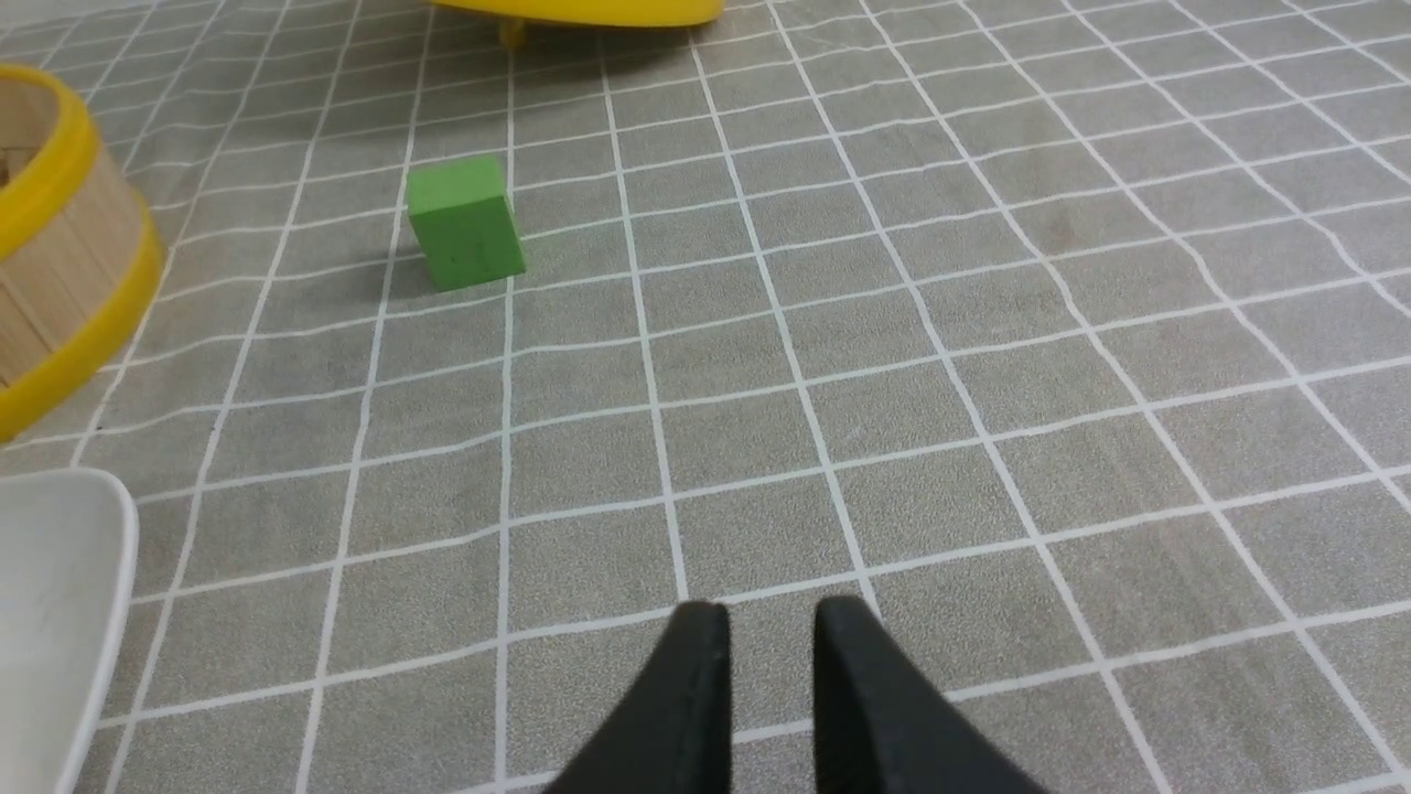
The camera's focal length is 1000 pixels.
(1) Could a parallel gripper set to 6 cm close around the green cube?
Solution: yes
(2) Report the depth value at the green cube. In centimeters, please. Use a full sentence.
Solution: The depth at the green cube is 38.3 cm.
